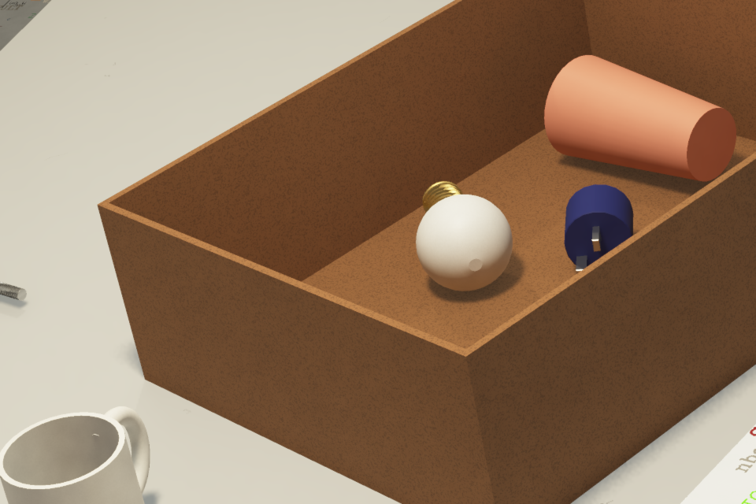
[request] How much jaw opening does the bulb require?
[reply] 0.06 m
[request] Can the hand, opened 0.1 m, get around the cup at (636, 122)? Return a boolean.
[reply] true
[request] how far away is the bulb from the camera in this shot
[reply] 1.43 m
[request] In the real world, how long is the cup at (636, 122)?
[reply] 0.12 m
